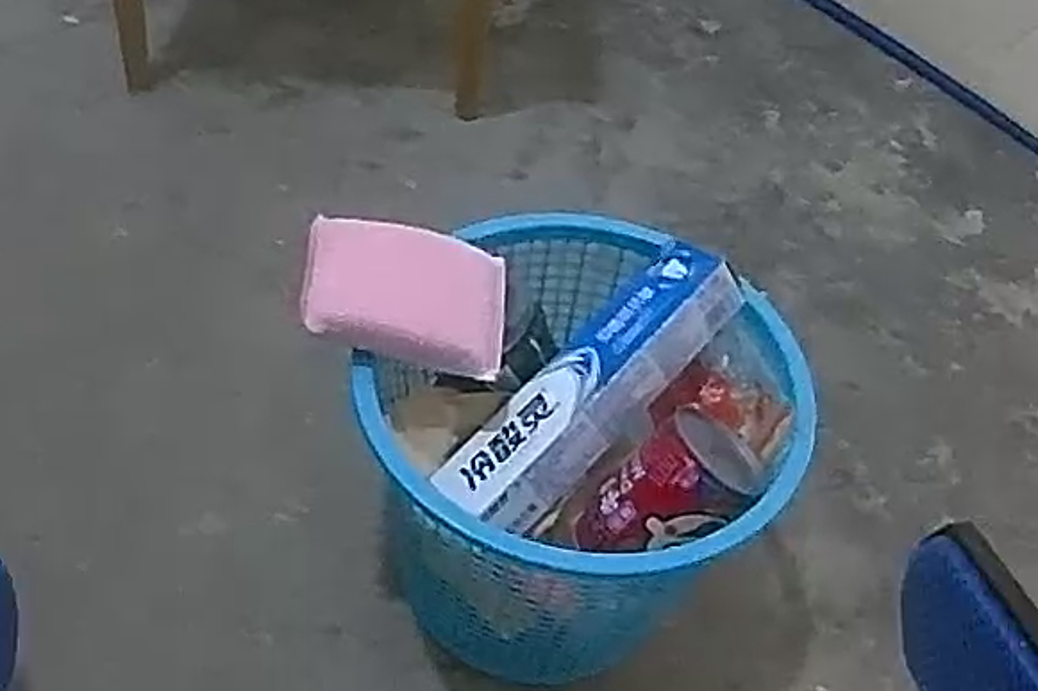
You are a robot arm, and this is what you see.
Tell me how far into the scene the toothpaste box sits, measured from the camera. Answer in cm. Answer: 57.8cm
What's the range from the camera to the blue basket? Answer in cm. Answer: 56.7cm
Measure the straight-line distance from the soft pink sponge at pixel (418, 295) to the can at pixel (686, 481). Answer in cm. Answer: 16.9cm
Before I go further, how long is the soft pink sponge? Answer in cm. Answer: 10.8cm
